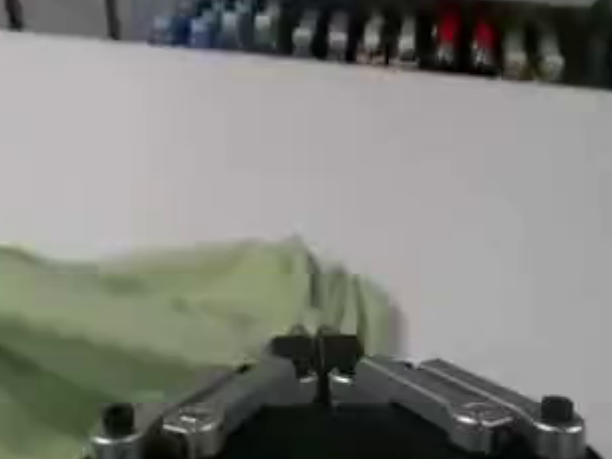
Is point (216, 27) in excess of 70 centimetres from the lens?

yes

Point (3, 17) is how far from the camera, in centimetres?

205.4 centimetres

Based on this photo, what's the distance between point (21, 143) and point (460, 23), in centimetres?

112.5 centimetres

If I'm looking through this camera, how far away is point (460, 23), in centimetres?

139.1 centimetres

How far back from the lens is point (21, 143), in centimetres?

46.9 centimetres

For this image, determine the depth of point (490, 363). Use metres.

0.318 metres

